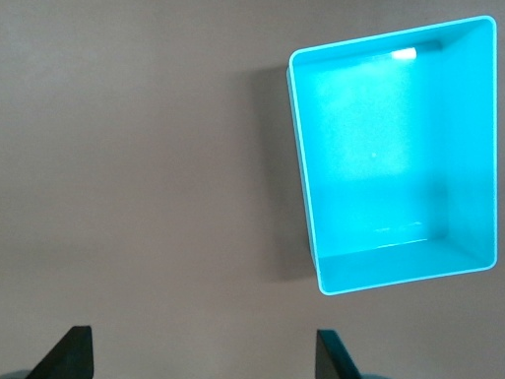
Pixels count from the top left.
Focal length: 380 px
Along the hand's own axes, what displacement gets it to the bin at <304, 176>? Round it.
11 cm right, 5 cm up, 37 cm forward
